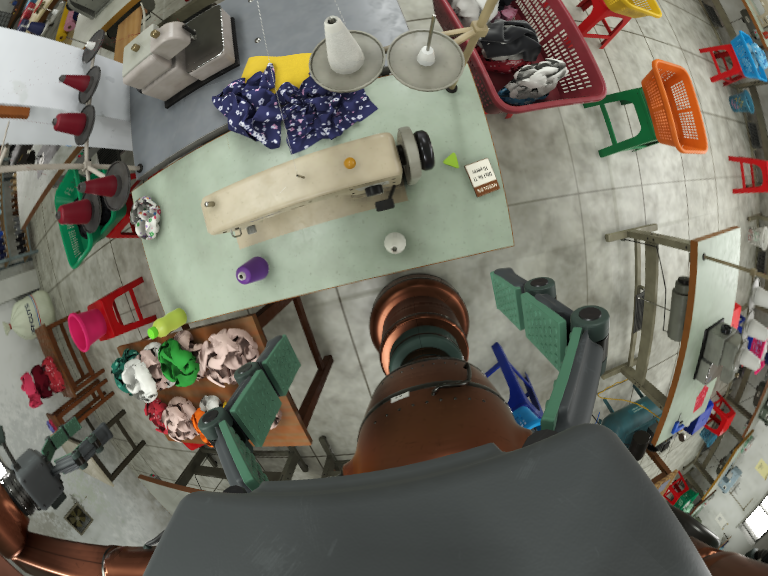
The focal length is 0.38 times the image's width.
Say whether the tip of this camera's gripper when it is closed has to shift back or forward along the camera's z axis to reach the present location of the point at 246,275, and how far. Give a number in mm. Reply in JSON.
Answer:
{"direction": "forward", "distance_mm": 518}

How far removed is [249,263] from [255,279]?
4.6 cm

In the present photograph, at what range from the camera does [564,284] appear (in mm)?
1521

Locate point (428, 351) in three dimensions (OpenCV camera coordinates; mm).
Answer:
(159, 227, 1011)

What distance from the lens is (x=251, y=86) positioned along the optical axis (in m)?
0.588

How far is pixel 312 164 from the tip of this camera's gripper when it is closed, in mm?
432

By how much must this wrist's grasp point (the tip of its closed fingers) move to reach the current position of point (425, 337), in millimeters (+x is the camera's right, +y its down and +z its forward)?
(147, 158, 867)

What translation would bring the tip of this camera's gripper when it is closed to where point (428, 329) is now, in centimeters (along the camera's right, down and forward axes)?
(16.6, 13.7, 92.5)

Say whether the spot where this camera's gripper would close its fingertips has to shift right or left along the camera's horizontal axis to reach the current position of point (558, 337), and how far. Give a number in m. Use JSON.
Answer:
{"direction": "right", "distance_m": 0.062}

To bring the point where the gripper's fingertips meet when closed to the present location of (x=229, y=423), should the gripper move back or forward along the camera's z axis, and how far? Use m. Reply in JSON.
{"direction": "back", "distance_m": 0.065}

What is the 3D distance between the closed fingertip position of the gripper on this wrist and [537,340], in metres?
0.084

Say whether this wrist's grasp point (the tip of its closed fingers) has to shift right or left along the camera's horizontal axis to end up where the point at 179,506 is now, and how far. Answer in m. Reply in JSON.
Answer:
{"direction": "left", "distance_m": 0.049}

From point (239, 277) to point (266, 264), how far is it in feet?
0.336

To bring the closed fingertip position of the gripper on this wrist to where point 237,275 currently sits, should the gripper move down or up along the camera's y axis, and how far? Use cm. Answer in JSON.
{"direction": "up", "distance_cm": 5.4}

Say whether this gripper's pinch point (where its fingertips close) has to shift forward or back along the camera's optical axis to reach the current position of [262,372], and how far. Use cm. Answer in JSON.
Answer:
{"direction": "back", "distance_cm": 3.2}

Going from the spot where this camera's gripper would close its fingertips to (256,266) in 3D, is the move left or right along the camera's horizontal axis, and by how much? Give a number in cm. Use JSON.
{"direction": "left", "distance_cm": 34.3}

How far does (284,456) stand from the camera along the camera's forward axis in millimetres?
2005

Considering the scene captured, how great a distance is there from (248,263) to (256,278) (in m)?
0.046

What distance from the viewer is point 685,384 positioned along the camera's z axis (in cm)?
85.9

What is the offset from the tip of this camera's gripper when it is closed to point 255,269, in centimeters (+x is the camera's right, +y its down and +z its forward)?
(-34.2, -7.1, 54.4)
